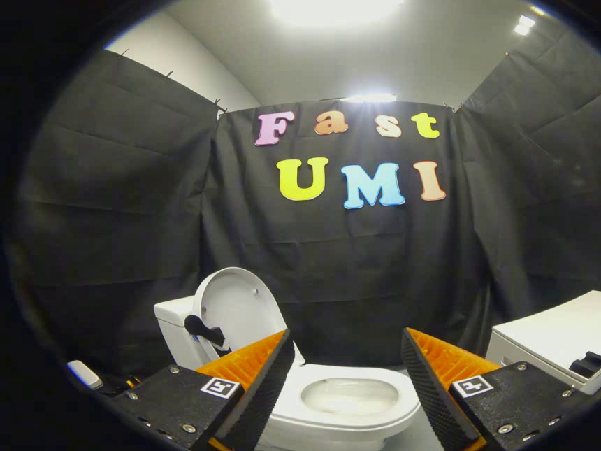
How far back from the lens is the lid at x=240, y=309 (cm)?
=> 59.4 cm.
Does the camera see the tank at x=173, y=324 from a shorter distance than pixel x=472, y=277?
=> Yes.
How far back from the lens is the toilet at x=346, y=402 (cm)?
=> 42.2 cm.
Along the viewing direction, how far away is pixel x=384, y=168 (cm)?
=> 135.4 cm.
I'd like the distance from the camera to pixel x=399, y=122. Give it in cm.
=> 145.6 cm.
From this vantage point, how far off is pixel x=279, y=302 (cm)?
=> 122.5 cm.
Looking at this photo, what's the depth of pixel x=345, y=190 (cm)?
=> 135.2 cm.
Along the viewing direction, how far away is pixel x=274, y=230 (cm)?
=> 134.3 cm.
